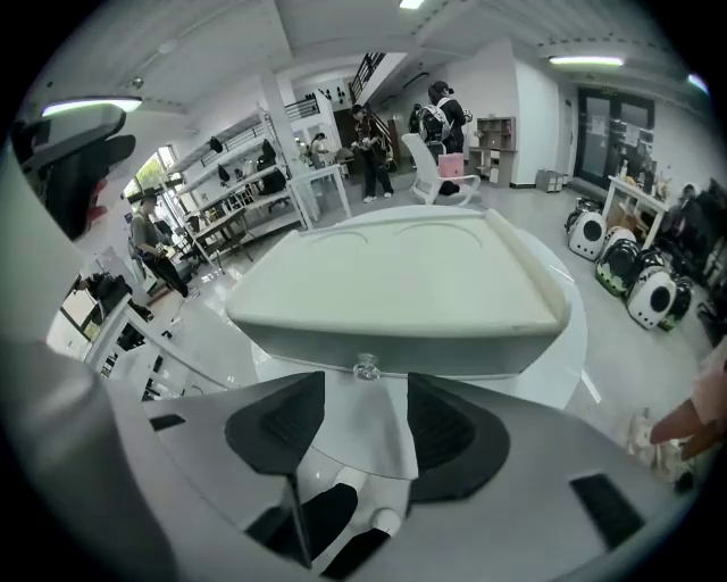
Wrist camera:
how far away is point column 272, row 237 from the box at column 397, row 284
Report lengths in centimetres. Approx. 323.7 centimetres.
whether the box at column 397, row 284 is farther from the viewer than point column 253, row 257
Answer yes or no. No.
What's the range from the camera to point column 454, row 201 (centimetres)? Approx. 111.5 centimetres.
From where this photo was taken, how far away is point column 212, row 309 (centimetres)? Approx. 158.0 centimetres.
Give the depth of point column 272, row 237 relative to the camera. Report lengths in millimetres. Approx. 2728 millimetres.
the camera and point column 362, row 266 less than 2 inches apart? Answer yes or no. No.
